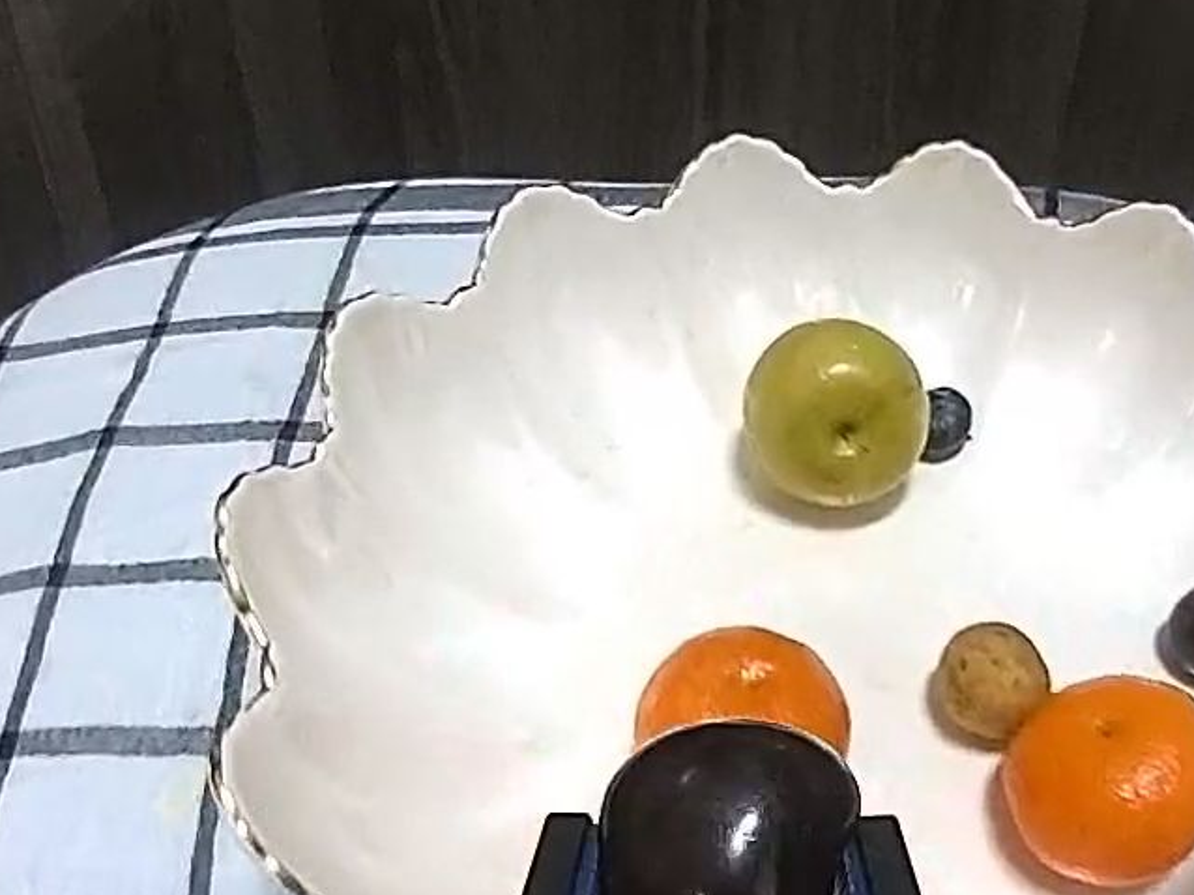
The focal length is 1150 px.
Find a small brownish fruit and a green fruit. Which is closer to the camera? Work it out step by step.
Small brownish fruit: pixel (990, 682), depth ~ 24.6 cm
Green fruit: pixel (831, 414), depth ~ 28.0 cm
Comparison: 24.6 < 28.0
Closer to the camera: small brownish fruit
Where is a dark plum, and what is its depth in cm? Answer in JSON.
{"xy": [728, 864], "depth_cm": 10.7}
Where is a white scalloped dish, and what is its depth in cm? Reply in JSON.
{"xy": [397, 485], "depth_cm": 26.0}
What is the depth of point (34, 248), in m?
0.461
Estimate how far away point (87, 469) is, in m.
0.310
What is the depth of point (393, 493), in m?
0.259
